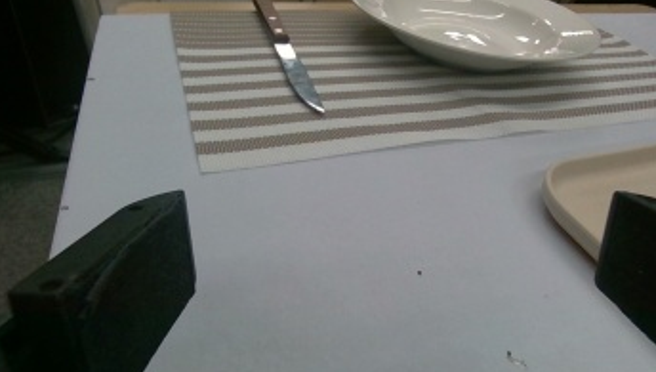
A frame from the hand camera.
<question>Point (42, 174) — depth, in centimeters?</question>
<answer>116.4</answer>
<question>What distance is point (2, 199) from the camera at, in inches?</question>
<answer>42.7</answer>
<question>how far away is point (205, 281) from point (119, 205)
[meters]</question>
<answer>0.061</answer>
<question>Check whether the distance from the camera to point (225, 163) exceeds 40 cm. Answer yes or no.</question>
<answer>No</answer>
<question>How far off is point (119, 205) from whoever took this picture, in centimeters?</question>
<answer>18.9</answer>
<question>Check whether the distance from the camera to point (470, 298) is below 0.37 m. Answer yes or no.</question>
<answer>Yes</answer>
